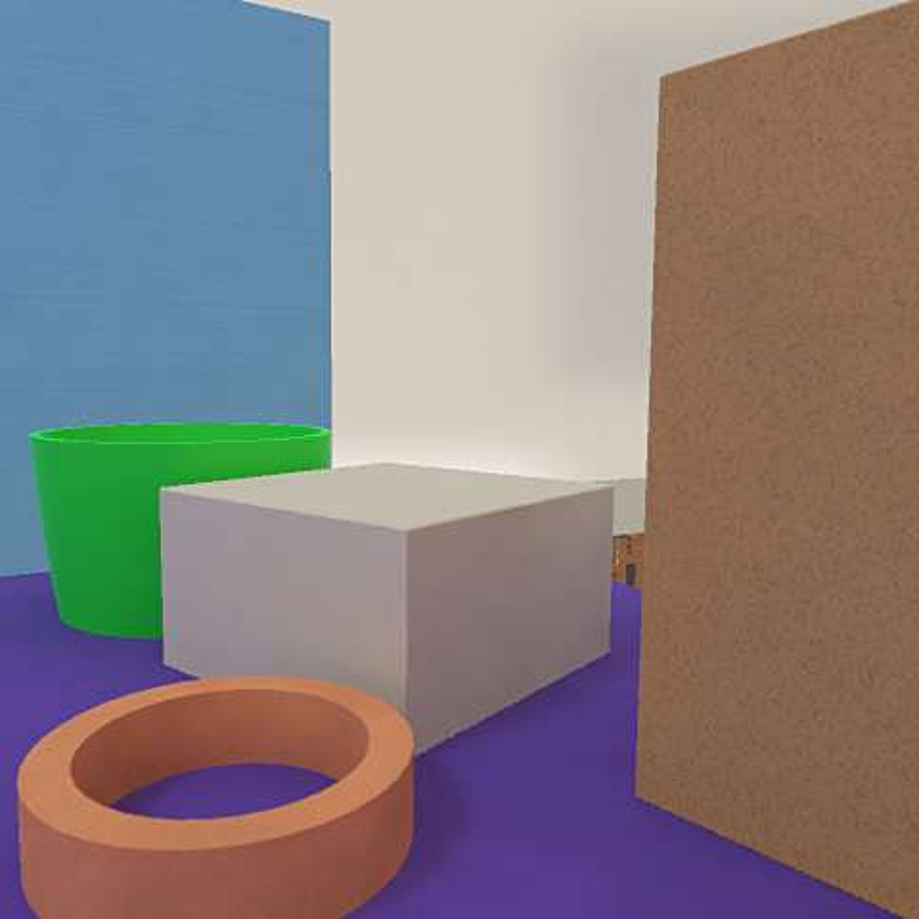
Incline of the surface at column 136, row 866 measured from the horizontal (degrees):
90 degrees
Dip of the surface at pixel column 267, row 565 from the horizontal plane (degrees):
90 degrees
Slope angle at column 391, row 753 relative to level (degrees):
0 degrees
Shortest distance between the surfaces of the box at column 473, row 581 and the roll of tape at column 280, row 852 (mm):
10mm
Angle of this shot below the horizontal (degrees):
6 degrees
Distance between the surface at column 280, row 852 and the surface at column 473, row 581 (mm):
123mm
